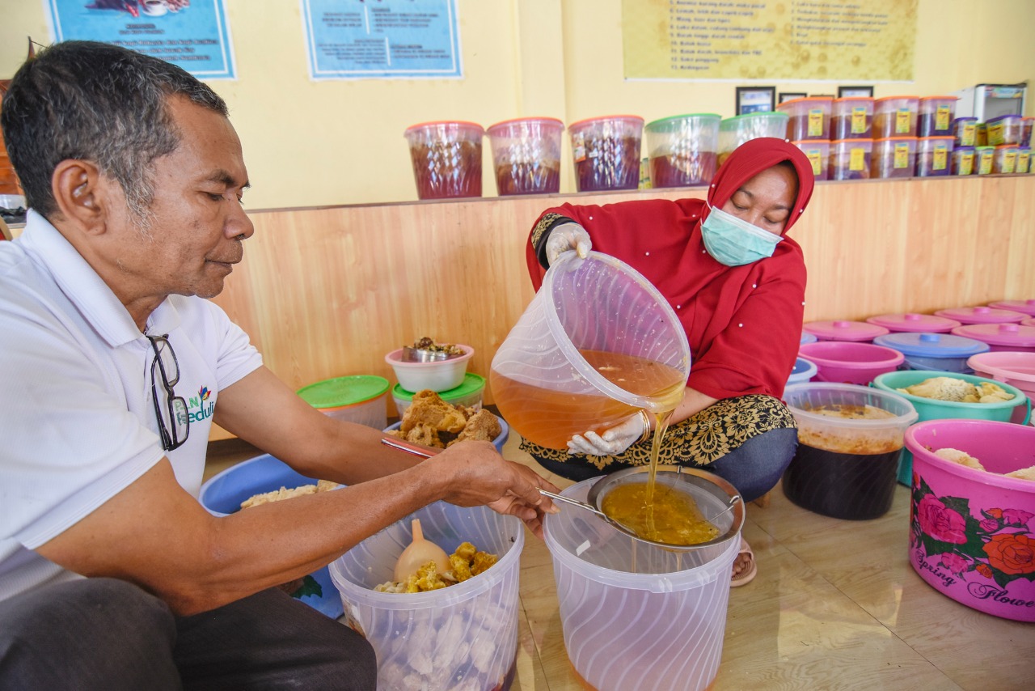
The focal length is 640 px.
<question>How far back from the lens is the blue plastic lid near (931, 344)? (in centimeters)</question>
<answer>208.7 cm</answer>
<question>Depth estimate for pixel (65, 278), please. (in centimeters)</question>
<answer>90.0 cm</answer>
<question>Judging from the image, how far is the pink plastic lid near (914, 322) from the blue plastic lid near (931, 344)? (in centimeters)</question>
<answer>30.4 cm</answer>
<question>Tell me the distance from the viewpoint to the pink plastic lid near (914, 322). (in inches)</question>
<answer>92.9 in</answer>
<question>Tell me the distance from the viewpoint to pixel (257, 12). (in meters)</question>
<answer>2.552 m</answer>
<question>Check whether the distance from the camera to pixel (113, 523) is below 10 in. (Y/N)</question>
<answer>N</answer>
